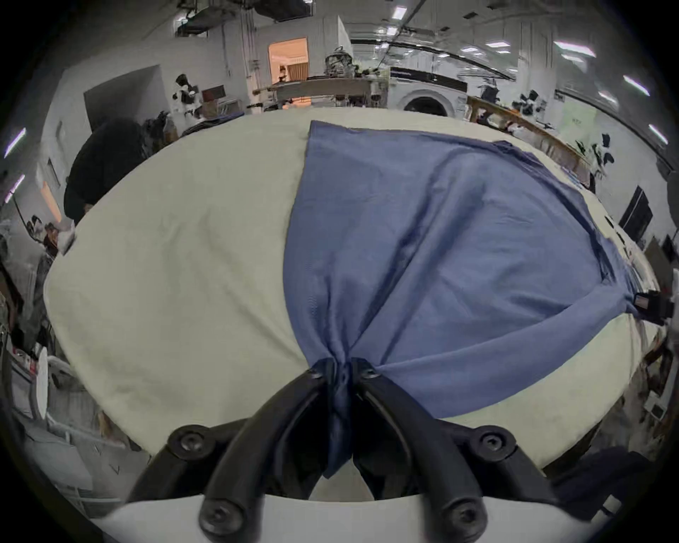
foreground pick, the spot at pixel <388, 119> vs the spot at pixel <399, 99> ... The spot at pixel <388, 119>.
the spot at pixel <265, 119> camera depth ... 55.4 cm.
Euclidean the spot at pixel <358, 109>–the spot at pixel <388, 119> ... 25.4 cm.
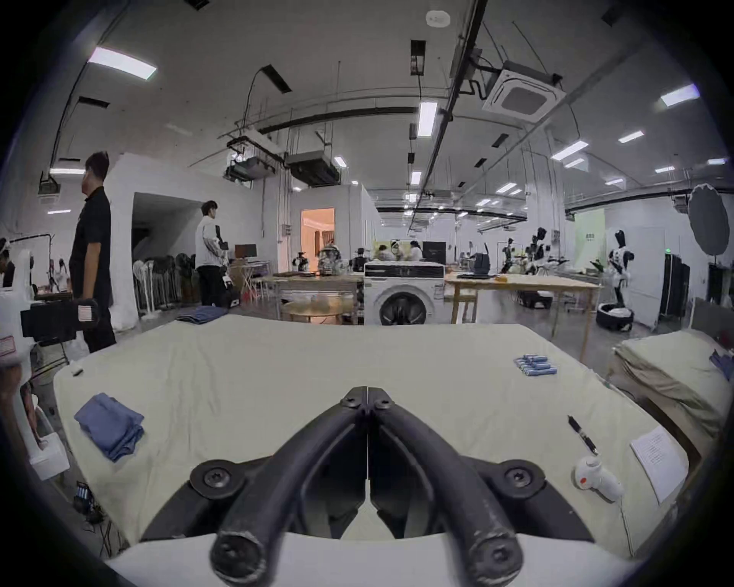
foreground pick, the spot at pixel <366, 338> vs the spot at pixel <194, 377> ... The spot at pixel <194, 377>.
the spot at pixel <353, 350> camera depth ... 81.9 cm.
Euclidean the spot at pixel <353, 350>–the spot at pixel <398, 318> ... 89.0 cm.
